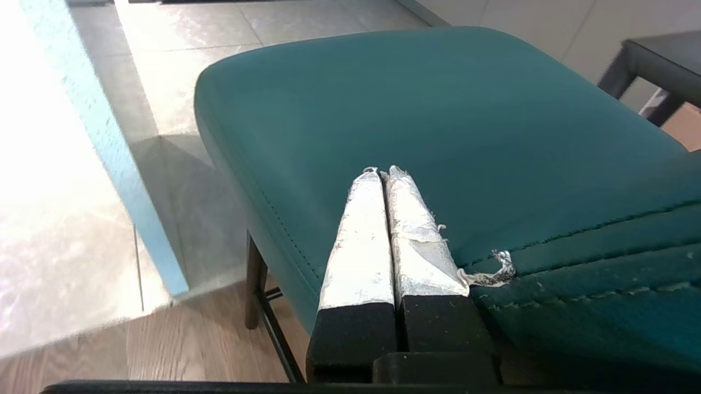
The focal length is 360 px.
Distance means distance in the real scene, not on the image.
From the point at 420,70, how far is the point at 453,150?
0.107m

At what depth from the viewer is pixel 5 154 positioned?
104.8cm

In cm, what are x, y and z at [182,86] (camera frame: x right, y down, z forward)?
(-66.7, -45.8, 139.5)

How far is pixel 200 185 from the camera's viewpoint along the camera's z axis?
3.477 ft

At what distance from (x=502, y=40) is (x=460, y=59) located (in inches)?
3.50

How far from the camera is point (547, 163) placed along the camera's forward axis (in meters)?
0.250

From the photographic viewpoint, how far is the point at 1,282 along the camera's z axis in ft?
2.603

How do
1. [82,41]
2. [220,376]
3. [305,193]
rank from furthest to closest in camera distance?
1. [220,376]
2. [82,41]
3. [305,193]

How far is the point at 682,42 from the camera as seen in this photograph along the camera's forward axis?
678 mm

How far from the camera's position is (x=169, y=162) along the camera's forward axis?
1.109 m

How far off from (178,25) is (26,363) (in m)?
1.594

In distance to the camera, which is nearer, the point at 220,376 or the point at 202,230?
the point at 220,376

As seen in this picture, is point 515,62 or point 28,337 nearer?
point 515,62

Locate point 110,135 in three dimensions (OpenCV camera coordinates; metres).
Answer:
(-0.329, -0.091, 0.481)

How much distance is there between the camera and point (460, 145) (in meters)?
0.251

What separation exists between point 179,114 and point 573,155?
4.316 feet

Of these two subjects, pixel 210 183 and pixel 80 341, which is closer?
pixel 80 341

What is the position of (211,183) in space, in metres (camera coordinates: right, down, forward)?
(-0.420, -0.057, 1.071)

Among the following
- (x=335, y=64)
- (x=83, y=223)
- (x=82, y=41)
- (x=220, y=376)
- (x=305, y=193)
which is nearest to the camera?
(x=305, y=193)

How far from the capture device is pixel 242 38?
1.720 m

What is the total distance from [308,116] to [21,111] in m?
1.448

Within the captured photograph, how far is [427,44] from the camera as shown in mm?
353

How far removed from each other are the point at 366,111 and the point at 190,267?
77.1cm
